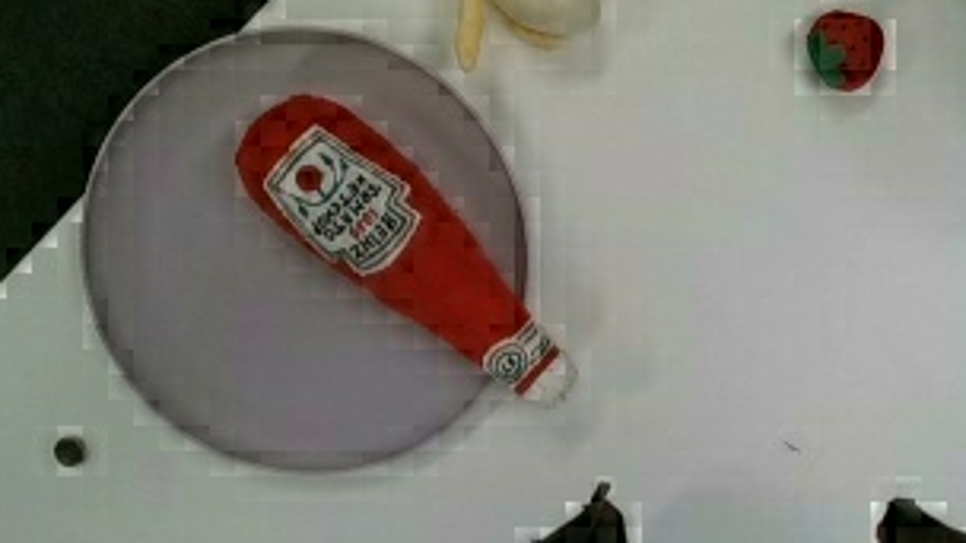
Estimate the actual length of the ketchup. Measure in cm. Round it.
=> 20cm.
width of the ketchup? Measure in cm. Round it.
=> 6cm.
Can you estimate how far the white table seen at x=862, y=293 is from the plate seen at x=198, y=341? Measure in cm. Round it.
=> 37cm.
